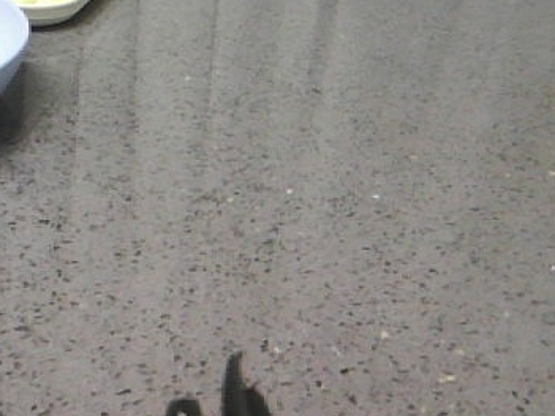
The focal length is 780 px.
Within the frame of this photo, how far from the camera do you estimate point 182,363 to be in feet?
0.698

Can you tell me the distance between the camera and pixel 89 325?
22.1 cm

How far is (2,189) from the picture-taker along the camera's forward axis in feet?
0.927

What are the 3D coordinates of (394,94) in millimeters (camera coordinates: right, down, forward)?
(60, -59, 417)

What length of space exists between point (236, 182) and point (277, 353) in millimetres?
103

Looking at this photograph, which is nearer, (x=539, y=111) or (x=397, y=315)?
(x=397, y=315)

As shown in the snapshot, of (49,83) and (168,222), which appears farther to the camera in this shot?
(49,83)

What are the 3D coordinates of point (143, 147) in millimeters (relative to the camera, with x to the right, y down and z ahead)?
(-57, -25, 327)

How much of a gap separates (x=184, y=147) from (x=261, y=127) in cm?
4.4

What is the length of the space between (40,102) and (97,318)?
0.541 feet

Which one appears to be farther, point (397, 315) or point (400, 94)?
point (400, 94)

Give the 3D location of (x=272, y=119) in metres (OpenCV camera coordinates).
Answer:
(-0.002, -0.042, 0.369)

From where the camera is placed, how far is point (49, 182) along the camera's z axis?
292 millimetres

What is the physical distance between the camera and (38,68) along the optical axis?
392 millimetres

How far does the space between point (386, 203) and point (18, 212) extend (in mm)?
140

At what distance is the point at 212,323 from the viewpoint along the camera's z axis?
9.05 inches

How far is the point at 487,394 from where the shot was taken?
21.9cm

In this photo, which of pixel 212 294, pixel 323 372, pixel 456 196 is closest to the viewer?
pixel 323 372

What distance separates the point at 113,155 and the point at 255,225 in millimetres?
75

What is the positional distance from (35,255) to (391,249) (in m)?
0.123

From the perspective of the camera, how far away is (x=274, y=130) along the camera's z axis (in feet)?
1.176

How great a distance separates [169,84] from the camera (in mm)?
392

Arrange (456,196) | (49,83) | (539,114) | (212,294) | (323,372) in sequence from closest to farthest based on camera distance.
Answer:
(323,372) < (212,294) < (456,196) < (49,83) < (539,114)
